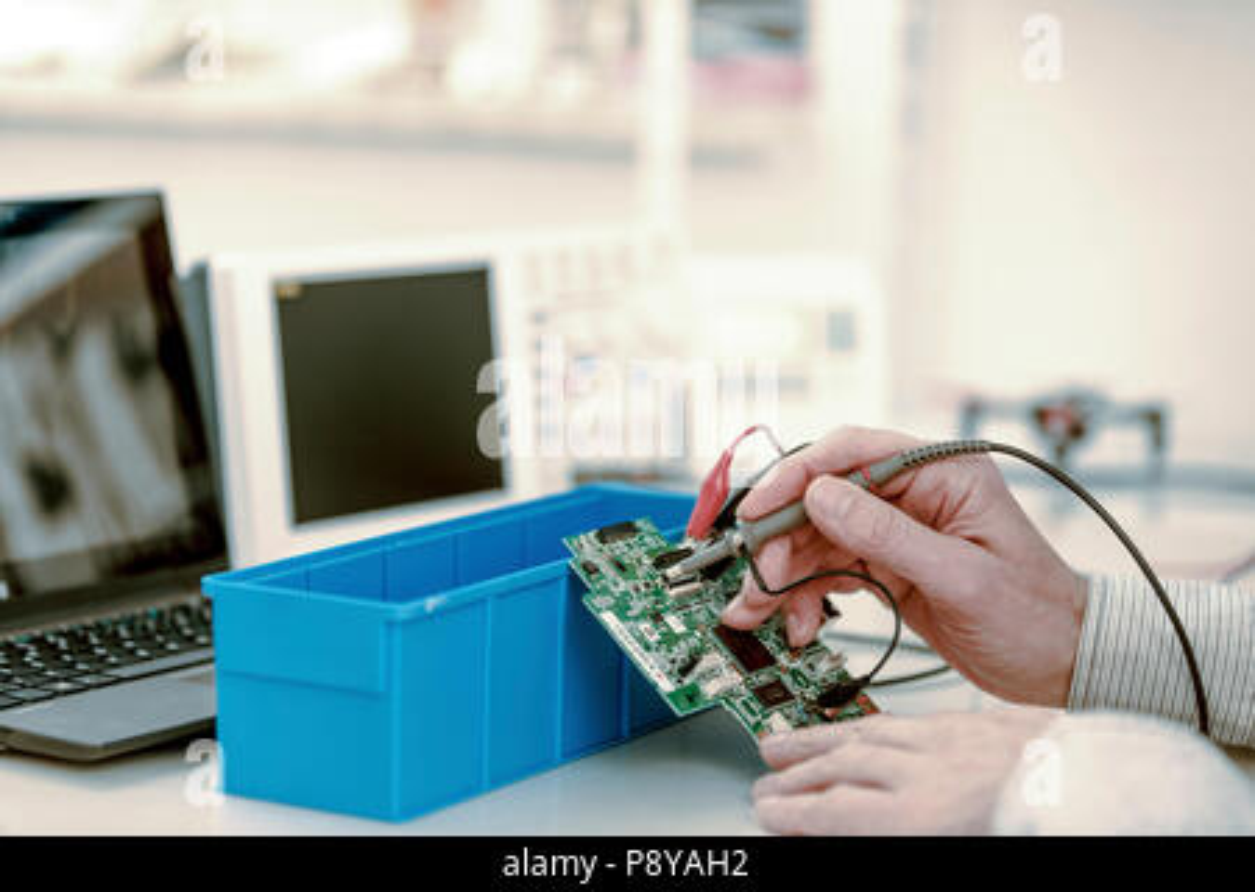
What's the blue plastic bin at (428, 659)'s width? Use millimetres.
Close to 117 mm.
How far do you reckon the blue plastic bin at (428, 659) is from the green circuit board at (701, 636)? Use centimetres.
That's roughly 13.9 cm.
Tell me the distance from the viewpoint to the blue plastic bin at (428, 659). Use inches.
That's 38.9 in.
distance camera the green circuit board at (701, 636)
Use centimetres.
Approximately 106.3 cm.
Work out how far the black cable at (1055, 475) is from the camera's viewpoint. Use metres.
Looks like 1.113 m.
